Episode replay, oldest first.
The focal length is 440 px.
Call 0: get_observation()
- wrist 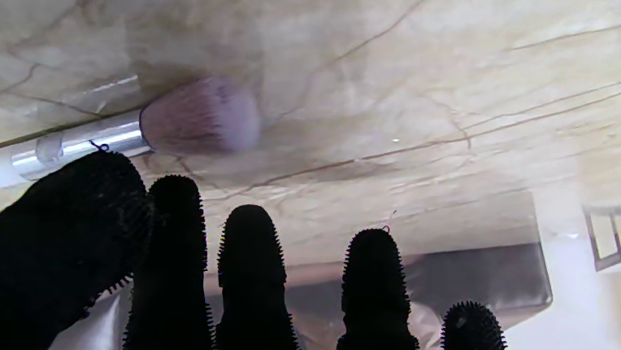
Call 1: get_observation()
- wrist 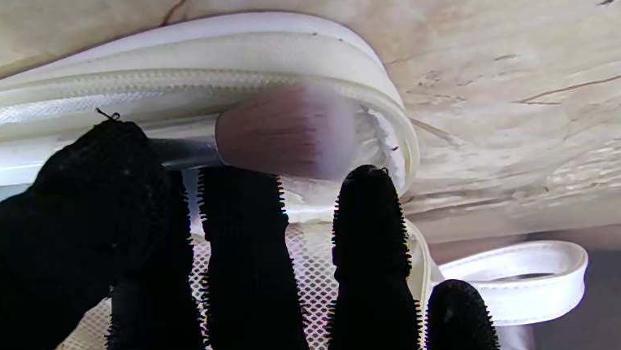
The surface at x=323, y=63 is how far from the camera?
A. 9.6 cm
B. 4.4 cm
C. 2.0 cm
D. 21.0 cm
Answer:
A
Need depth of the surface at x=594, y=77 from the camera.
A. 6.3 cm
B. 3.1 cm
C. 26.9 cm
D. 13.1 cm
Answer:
D
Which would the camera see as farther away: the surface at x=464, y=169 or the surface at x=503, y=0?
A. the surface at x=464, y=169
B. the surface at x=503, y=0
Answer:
A
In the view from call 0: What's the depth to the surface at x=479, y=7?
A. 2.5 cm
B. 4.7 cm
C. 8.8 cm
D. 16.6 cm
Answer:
C
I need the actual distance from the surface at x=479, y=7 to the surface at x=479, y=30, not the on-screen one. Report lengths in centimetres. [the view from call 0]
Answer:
0.8 cm.
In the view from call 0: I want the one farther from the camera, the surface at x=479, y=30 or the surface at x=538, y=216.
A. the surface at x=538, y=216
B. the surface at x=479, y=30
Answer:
A
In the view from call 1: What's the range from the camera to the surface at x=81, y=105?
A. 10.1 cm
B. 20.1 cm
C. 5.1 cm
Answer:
A
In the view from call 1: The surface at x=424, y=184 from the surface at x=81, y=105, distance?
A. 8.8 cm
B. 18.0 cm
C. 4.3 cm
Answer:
B
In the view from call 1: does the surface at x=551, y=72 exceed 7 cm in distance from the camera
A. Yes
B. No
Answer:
A
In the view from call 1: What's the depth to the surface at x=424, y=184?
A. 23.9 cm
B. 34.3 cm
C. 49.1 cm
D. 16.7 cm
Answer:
A
